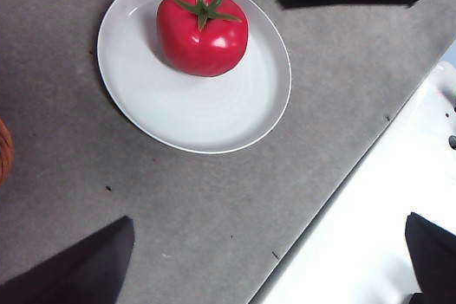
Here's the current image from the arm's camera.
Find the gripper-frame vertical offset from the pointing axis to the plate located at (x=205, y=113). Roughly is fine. Down: 5 centimetres.
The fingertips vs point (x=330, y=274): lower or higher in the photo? Higher.
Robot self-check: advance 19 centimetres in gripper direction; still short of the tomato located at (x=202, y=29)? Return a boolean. True
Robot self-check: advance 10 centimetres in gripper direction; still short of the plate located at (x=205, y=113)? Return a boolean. True
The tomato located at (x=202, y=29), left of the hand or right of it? Left.
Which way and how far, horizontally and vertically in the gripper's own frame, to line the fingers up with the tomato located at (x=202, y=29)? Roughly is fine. Left: 6 centimetres, up: 3 centimetres.
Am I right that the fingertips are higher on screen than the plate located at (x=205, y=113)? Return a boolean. False.
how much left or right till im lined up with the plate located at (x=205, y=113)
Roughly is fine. Left: 6 centimetres.
